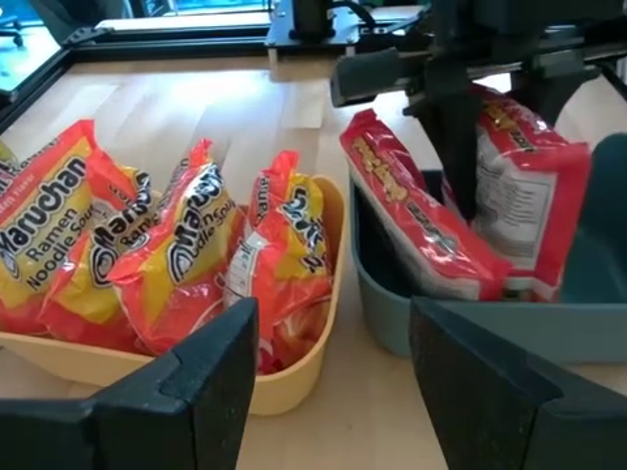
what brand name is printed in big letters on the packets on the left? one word maruchan
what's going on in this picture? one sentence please a robot gripper is holding a red packet over a dark teal bin that has another red packet in it, next to a yellow-orange bin full of maruchan ramen noodle packets.
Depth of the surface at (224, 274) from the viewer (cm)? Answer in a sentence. It's roughly 22.8 cm from the lens.
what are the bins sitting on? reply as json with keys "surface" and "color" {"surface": "wooden table", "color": "light tan"}
